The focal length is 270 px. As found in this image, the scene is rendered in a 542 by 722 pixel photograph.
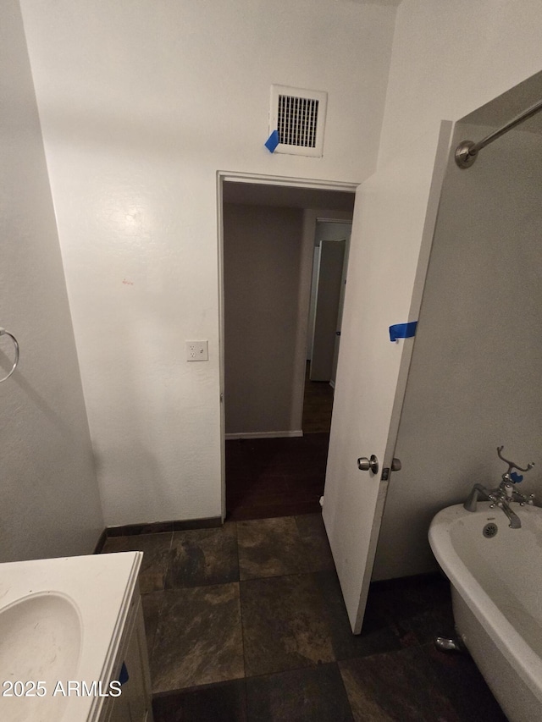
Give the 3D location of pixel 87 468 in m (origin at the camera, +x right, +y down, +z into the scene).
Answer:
(-0.96, 0.56, 1.42)

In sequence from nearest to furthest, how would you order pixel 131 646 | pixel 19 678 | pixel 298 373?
pixel 19 678
pixel 131 646
pixel 298 373

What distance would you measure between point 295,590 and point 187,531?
2.35 ft

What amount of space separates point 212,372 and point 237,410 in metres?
1.25

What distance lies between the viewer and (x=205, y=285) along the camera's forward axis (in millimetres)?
1330

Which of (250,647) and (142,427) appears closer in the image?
(250,647)

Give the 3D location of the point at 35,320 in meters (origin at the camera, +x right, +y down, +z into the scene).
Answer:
(-0.90, -0.16, 1.04)

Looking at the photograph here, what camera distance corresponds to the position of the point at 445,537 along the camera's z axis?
108 cm

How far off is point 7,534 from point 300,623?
4.06ft

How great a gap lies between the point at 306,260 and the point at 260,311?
1.95 feet

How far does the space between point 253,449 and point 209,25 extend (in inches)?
103

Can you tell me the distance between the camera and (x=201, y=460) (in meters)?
1.60

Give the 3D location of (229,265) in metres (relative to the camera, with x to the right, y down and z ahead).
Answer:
(-0.34, -0.80, 2.27)

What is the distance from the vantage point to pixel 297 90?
1.16 metres

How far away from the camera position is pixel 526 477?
131 centimetres

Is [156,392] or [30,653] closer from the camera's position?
[30,653]

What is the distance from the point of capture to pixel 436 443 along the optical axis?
1190 mm

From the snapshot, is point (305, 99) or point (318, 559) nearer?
point (305, 99)

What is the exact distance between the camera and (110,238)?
1.22 m

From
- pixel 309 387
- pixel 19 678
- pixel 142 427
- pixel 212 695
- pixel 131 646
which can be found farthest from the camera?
pixel 309 387

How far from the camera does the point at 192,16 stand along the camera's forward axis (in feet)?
3.46

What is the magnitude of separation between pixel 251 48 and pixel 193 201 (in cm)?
63

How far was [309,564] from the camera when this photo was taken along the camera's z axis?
1.51 meters
